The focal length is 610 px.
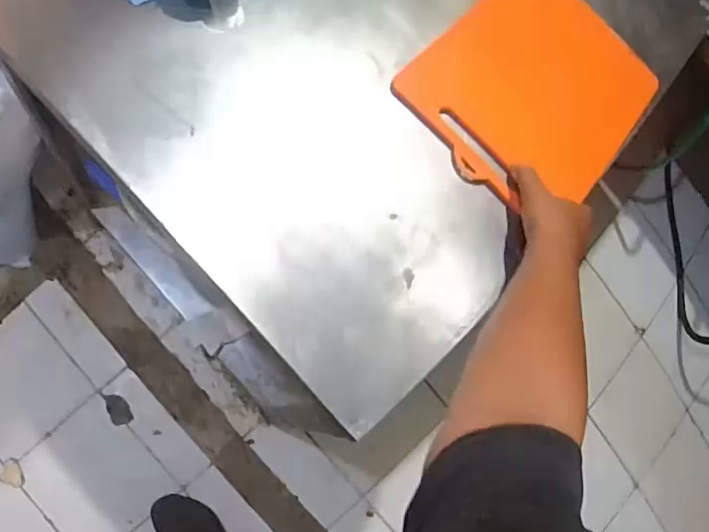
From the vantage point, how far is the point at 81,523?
119.0cm

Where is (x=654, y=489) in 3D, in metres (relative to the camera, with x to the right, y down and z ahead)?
(0.946, 0.624, 1.585)

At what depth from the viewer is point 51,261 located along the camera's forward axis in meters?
1.29

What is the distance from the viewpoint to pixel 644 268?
5.570ft

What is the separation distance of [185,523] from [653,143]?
1690mm

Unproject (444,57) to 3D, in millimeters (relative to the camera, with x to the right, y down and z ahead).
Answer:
(114, -241, 679)

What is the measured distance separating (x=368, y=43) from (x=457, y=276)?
280 mm

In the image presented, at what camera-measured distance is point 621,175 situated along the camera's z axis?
170.9 cm

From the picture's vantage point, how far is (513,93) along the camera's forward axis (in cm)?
69.6

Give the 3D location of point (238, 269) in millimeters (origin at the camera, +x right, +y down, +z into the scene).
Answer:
(-111, 3, 573)

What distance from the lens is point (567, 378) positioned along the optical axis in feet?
1.42

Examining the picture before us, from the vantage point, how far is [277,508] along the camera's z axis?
4.346ft

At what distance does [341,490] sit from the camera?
1362 millimetres

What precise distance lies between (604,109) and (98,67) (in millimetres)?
619

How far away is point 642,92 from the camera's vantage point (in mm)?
761
